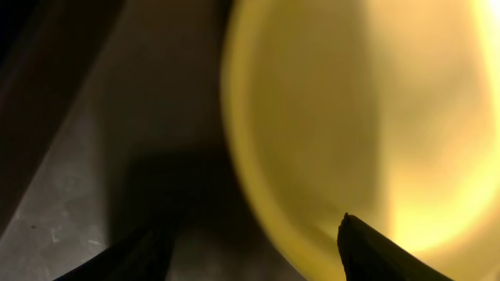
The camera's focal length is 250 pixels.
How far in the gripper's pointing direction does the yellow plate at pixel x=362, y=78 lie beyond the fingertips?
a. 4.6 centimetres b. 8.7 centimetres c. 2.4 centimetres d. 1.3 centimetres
a.
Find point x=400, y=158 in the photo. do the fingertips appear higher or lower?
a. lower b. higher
a.
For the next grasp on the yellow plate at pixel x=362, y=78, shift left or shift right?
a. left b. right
b.
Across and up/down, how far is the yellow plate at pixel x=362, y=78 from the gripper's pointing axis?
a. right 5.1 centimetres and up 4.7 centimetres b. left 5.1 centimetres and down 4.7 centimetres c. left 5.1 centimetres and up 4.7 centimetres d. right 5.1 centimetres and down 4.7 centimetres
a.
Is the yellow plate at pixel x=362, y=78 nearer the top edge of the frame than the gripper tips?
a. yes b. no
a.
